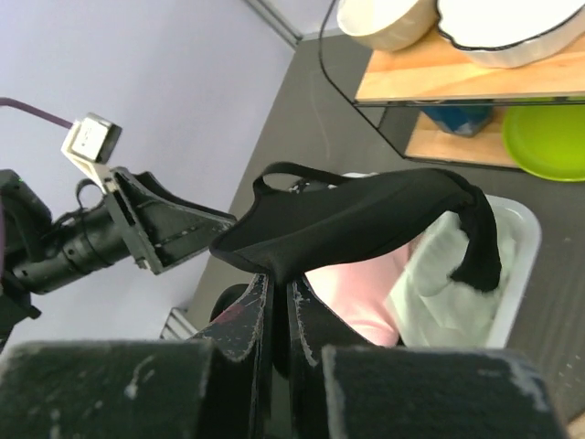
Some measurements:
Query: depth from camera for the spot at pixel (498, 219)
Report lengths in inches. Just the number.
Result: 14.0
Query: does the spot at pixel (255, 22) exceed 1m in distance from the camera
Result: No.
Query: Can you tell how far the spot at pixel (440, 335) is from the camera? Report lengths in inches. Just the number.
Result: 14.1
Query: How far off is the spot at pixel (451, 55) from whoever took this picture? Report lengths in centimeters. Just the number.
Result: 36.6
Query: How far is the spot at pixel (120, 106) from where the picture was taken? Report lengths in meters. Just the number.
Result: 0.688
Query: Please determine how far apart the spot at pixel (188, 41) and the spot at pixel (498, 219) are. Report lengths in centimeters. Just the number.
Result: 68.3
